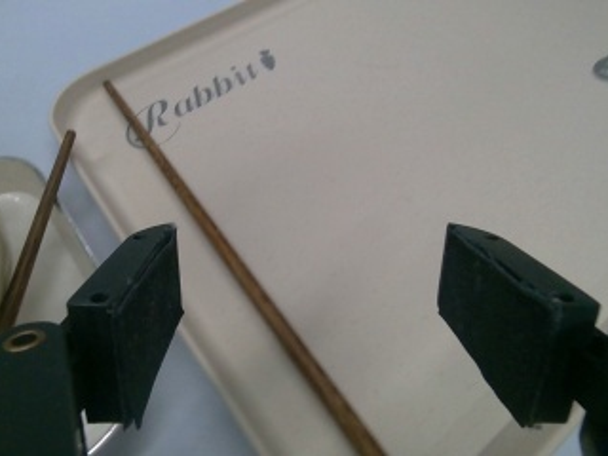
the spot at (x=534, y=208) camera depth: 19 centimeters
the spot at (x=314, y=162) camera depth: 20 centimeters
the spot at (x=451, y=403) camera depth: 14 centimeters
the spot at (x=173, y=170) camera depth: 19 centimeters
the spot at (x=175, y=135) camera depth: 21 centimeters
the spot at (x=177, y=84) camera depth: 23 centimeters
